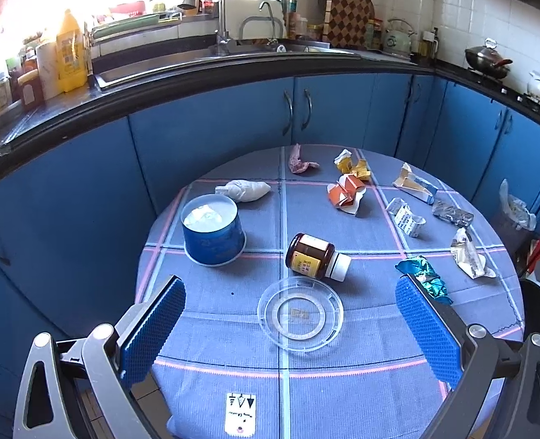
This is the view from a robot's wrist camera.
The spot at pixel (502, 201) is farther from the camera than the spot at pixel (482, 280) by 60 centimeters.
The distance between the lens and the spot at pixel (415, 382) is 19 centimeters.
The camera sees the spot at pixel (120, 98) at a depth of 32 centimeters.
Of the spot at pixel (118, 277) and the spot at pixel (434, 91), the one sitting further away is the spot at pixel (434, 91).
